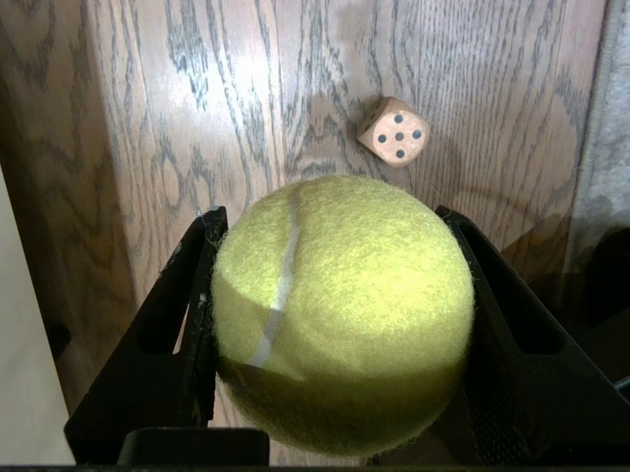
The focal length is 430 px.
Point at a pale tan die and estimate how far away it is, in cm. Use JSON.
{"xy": [392, 131], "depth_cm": 36.9}
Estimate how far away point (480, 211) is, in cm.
44.8
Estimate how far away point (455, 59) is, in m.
0.39
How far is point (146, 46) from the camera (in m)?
0.39
